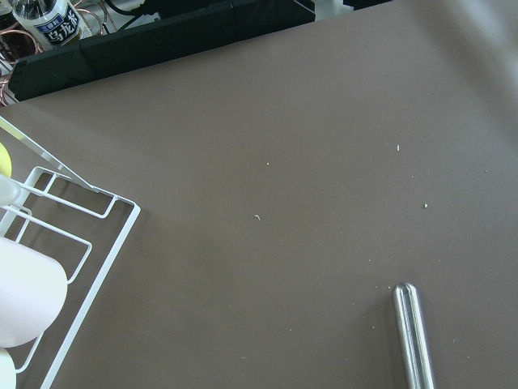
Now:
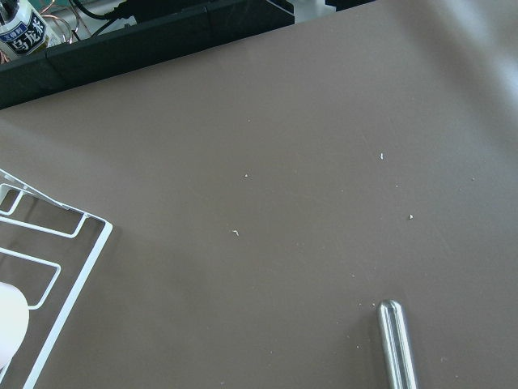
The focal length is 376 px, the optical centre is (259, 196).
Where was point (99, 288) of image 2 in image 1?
[128, 266]
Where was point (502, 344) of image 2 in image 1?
[512, 327]
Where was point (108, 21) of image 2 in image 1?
[133, 17]
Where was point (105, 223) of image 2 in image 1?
[134, 205]
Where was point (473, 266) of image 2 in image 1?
[484, 253]
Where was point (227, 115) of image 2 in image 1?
[250, 106]
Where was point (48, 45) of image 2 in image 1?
[80, 37]
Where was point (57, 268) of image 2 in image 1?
[88, 246]
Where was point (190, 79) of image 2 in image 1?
[215, 72]
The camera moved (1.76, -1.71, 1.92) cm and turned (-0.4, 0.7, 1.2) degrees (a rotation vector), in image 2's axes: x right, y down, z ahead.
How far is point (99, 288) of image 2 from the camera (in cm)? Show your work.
Same point in image 1: (128, 266)
Lens distortion: small
With the camera's turn undone = (128, 266) rotated by (0.4, -0.7, -1.2) degrees = (124, 266)
Shift in x = 124 - 99 = 25 px
Pixels from centre = 124 - 259 = -135 px
Depth = (focal length * move right - pixels from centre * move ahead) / shift = (376 * 1.76 - (-135) * 1.92) / 25 = (661.76 - (-259.2)) / 25 = 920.96 / 25 = 36.8 cm
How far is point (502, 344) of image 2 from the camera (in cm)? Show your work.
Same point in image 1: (512, 327)
Lens distortion: small
With the camera's turn undone = (512, 327) rotated by (0.4, -0.7, -1.2) degrees = (507, 318)
Shift in y = 318 - 344 = -26 px
Pixels from centre = 318 - 196 = 122 px
Depth = (focal length * move down - pixels from centre * move ahead) / shift = (376 * (-1.71) - 122 * 1.92) / (-26) = (-642.96 - 234.24) / (-26) = -877.2 / (-26) = 33.7 cm
